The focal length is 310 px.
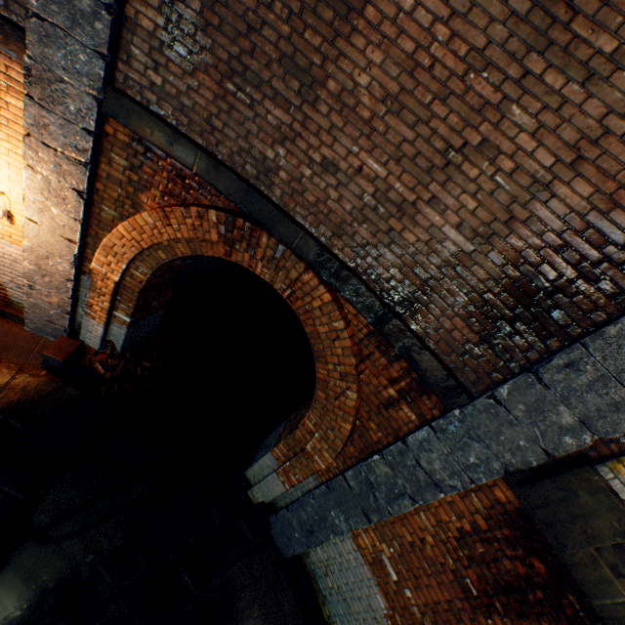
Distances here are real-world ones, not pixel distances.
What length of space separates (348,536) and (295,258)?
400 centimetres

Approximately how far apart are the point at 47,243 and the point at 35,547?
14.0ft

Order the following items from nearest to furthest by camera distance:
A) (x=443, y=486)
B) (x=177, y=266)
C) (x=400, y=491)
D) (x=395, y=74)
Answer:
1. (x=395, y=74)
2. (x=443, y=486)
3. (x=400, y=491)
4. (x=177, y=266)

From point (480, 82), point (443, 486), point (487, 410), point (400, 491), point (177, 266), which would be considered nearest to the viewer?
point (480, 82)

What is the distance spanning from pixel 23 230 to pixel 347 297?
4374 mm

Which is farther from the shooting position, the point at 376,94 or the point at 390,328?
the point at 390,328

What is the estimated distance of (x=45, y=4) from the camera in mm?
2703

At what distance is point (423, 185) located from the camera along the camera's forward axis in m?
2.85

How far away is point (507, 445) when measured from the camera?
2801mm

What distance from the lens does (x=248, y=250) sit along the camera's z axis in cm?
377

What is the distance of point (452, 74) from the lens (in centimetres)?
246

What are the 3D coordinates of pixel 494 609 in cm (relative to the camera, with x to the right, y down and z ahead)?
(183, 299, 314)

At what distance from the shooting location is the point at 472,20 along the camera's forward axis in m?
2.30

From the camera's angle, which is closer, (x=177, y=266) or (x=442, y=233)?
(x=442, y=233)

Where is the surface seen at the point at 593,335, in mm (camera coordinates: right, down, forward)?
(2086, 171, 2322)

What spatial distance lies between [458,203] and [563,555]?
3.14 m

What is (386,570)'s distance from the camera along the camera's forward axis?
4059mm

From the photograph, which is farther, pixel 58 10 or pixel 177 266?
pixel 177 266

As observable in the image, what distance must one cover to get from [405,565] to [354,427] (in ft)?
5.73

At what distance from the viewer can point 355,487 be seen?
4.01 metres

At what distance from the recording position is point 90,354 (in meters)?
5.69

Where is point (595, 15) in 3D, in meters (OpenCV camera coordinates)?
(1.85, -1.94, 2.04)

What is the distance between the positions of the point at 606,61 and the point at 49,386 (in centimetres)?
779
